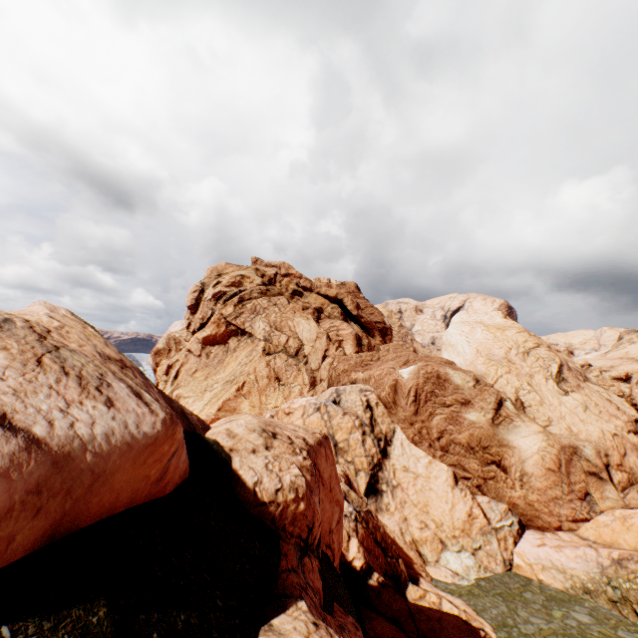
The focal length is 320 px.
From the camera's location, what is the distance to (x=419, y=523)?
22.7m

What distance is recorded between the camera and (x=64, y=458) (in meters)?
3.23

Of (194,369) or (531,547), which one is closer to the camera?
(531,547)

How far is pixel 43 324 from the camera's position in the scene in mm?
5336

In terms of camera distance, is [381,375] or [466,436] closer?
[466,436]

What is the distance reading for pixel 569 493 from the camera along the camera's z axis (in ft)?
76.0

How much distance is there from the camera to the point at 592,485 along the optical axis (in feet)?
78.9

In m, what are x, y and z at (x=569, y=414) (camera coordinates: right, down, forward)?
(22.53, 8.56, 28.67)

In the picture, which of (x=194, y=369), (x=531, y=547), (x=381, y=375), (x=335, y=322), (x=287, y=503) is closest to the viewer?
(x=287, y=503)

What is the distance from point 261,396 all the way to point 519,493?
79.5ft

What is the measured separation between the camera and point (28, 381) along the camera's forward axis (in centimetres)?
369

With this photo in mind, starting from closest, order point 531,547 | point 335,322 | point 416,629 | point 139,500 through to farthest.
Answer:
point 139,500, point 416,629, point 531,547, point 335,322

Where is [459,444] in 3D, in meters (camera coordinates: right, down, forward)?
(11.40, 10.18, 25.95)

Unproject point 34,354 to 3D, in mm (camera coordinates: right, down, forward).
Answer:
(-3719, 462, 4168)

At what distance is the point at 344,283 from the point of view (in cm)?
5975

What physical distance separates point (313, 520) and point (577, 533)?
88.3ft

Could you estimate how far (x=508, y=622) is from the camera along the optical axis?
15.9 metres

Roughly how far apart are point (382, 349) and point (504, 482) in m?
19.2

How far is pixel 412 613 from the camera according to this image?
1370cm

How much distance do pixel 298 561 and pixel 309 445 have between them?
11.0ft

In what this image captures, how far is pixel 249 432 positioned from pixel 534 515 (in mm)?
26273

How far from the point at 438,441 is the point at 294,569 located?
77.8ft
